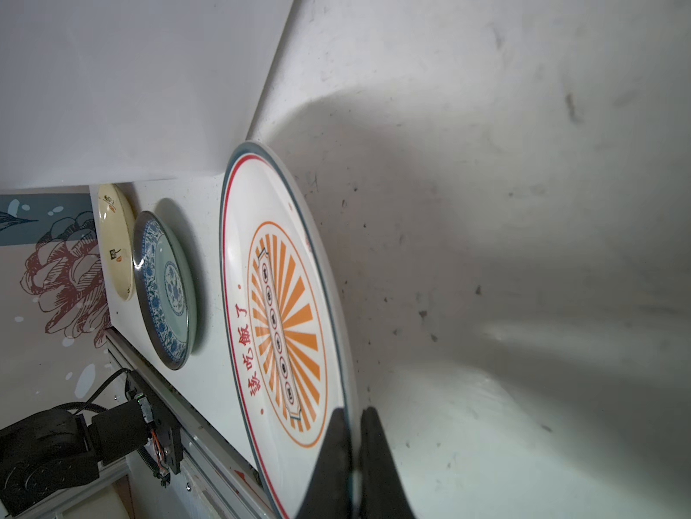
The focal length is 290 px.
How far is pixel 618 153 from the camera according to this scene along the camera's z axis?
72 mm

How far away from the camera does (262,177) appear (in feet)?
0.460

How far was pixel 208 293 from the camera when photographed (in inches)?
10.26

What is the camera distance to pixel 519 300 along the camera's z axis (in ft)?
0.309

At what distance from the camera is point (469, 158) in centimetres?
9.6

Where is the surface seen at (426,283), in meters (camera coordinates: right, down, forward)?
(0.033, 0.009, 0.115)

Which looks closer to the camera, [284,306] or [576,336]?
[576,336]

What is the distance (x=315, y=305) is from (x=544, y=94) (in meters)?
0.103

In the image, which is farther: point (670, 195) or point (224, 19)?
point (224, 19)

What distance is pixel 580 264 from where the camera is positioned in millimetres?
81

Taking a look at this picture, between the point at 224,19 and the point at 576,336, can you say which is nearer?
the point at 576,336

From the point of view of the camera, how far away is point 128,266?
41.9 centimetres

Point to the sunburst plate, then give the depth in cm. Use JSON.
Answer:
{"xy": [283, 323], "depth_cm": 16.0}

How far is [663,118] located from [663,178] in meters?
0.013

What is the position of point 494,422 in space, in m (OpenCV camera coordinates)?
(0.055, 0.056, 0.107)

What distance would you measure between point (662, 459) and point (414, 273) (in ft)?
0.277

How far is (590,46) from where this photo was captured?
72 millimetres

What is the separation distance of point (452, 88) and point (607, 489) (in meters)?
0.127
